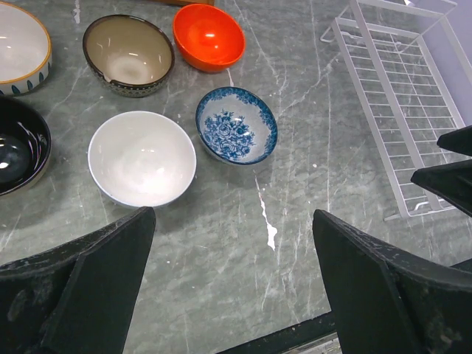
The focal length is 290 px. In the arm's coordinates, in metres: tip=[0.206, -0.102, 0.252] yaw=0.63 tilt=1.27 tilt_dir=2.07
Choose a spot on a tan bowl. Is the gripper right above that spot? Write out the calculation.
Tan bowl: pixel (128, 51)
Going straight down, the gripper lands at: (166, 259)
Offset right in the image ≈ -0.083 m
Offset up in the image ≈ 0.281 m
Image right, in the arm's axes = (cos(yaw), sin(yaw)) = (cos(0.63), sin(0.63)) = (0.808, 0.589)
Image up, in the arm's axes = (-sin(yaw), cos(yaw)) = (-0.589, 0.808)
Move = offset right · image right + offset up · image up = -0.083 · (0.808, 0.589) + 0.281 · (-0.589, 0.808) = (-0.233, 0.178) m
New position = tip + move = (0.206, -0.102) + (-0.233, 0.178) = (-0.027, 0.076) m
Length of the move = √((-0.233)² + 0.178²) = 0.293 m
Lined up (within 0.02 m)? 0.293 ≥ 0.02, so no
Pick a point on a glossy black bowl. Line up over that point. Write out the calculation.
Glossy black bowl: pixel (25, 136)
Going straight down, the gripper lands at: (166, 259)
Offset right in the image ≈ -0.173 m
Offset up in the image ≈ 0.124 m
Image right, in the arm's axes = (cos(yaw), sin(yaw)) = (cos(0.63), sin(0.63)) = (0.808, 0.589)
Image up, in the arm's axes = (-sin(yaw), cos(yaw)) = (-0.589, 0.808)
Move = offset right · image right + offset up · image up = -0.173 · (0.808, 0.589) + 0.124 · (-0.589, 0.808) = (-0.213, -0.002) m
New position = tip + move = (0.206, -0.102) + (-0.213, -0.002) = (-0.007, -0.104) m
Length of the move = √((-0.213)² + (-0.002)²) = 0.213 m
Lined up to begin with (within 0.02 m)? 0.213 ≥ 0.02, so no
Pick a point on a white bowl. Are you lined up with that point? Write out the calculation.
White bowl: pixel (141, 155)
Going straight down, the gripper lands at: (166, 259)
Offset right in the image ≈ -0.046 m
Offset up in the image ≈ 0.127 m
Image right, in the arm's axes = (cos(yaw), sin(yaw)) = (cos(0.63), sin(0.63)) = (0.808, 0.589)
Image up, in the arm's axes = (-sin(yaw), cos(yaw)) = (-0.589, 0.808)
Move = offset right · image right + offset up · image up = -0.046 · (0.808, 0.589) + 0.127 · (-0.589, 0.808) = (-0.112, 0.076) m
New position = tip + move = (0.206, -0.102) + (-0.112, 0.076) = (0.094, -0.026) m
Length of the move = √((-0.112)² + 0.076²) = 0.135 m
Lined up (within 0.02 m)? 0.135 ≥ 0.02, so no
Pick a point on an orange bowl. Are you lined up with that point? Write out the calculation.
Orange bowl: pixel (210, 40)
Going straight down, the gripper lands at: (166, 259)
Offset right in the image ≈ 0.036 m
Offset up in the image ≈ 0.343 m
Image right, in the arm's axes = (cos(yaw), sin(yaw)) = (cos(0.63), sin(0.63)) = (0.808, 0.589)
Image up, in the arm's axes = (-sin(yaw), cos(yaw)) = (-0.589, 0.808)
Move = offset right · image right + offset up · image up = 0.036 · (0.808, 0.589) + 0.343 · (-0.589, 0.808) = (-0.173, 0.298) m
New position = tip + move = (0.206, -0.102) + (-0.173, 0.298) = (0.033, 0.196) m
Length of the move = √((-0.173)² + 0.298²) = 0.345 m
Lined up (within 0.02 m)? 0.345 ≥ 0.02, so no
